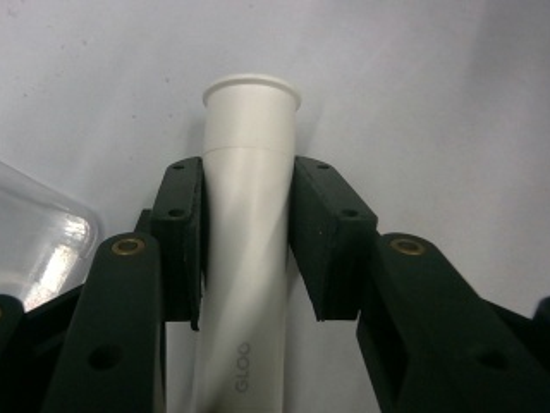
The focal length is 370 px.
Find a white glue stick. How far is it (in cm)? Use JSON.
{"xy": [248, 224], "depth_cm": 8.0}
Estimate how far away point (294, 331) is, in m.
0.10
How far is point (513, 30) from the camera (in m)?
0.12
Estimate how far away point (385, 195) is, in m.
0.11
